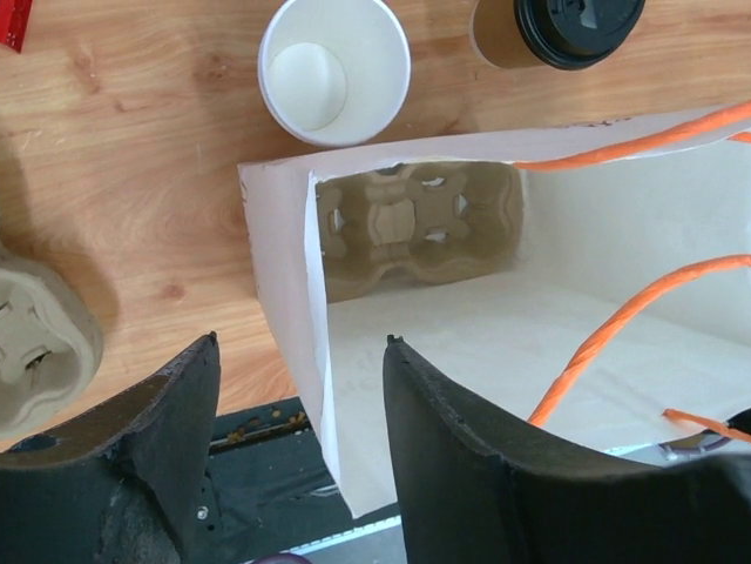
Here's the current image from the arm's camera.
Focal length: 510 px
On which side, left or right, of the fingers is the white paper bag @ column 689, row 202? right
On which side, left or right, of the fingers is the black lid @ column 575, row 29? right
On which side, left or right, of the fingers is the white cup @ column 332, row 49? right
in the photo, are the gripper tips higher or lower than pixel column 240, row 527 higher
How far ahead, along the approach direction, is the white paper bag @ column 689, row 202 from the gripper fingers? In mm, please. approximately 107mm
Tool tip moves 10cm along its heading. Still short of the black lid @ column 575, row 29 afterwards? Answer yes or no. yes
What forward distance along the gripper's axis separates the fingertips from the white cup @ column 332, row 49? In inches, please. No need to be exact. approximately 11in
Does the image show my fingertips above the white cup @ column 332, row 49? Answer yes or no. no
